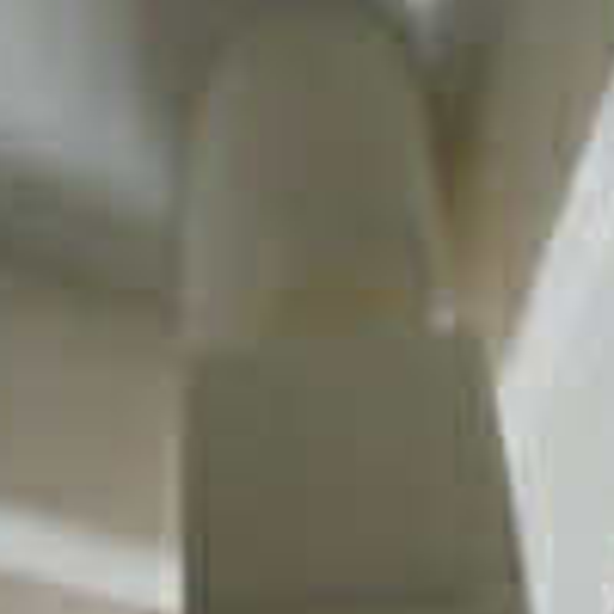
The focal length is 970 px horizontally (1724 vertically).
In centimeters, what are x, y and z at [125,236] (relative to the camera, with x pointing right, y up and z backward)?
(-2.5, 0.5, -13.1)

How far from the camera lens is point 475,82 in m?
0.125

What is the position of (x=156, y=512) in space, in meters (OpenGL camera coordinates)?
(-0.019, -0.014, -0.119)

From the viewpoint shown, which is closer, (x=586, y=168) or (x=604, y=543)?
(x=586, y=168)

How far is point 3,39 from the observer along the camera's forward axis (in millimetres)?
119

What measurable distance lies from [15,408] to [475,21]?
0.063 m

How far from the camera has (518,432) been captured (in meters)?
0.117

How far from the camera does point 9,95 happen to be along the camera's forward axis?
12.2 centimetres

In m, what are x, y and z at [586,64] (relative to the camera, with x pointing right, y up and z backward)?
(0.029, 0.014, -0.103)

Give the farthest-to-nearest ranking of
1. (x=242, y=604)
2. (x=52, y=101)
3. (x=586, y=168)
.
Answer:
(x=52, y=101) → (x=586, y=168) → (x=242, y=604)

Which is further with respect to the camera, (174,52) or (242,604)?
(174,52)

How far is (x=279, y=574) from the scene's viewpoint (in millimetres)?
83

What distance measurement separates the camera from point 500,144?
0.119m

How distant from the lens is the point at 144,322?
0.436ft

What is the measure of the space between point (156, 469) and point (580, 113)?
0.056 metres

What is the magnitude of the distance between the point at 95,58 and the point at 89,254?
17 millimetres

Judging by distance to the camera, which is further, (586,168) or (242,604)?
(586,168)

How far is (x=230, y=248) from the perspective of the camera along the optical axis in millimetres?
106

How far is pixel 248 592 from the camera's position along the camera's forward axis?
3.24 inches

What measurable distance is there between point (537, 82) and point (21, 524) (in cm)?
6.7

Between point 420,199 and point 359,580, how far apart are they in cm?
3.3

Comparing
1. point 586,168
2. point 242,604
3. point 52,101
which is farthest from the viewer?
point 52,101
